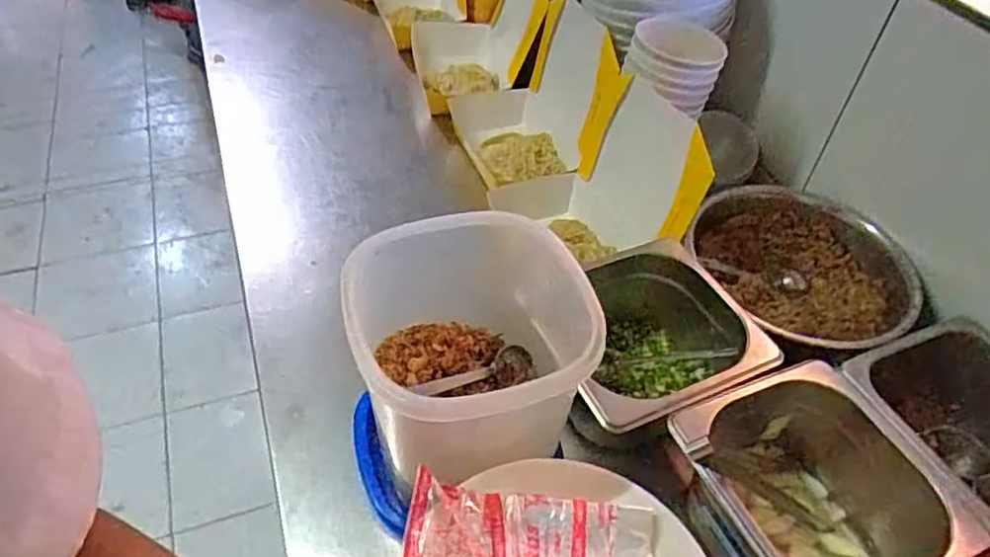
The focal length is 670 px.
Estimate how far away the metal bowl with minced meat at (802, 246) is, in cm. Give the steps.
Edges: (692, 221), (918, 319)
Real size ≈ 23.8 cm
Apparent size = √((918 − 692)² + (319 − 221)²) = 246 px
Depth = focal length × real size ÷ apparent size = 670 × 23.8 ÷ 246 = 64.8 cm
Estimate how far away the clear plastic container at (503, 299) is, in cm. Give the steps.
Edges: (445, 214), (512, 461)
Real size ≈ 19.3 cm
Apparent size = √((512 − 445)² + (461 − 214)²) = 256 px
Depth = focal length × real size ÷ apparent size = 670 × 19.3 ÷ 256 = 50.5 cm
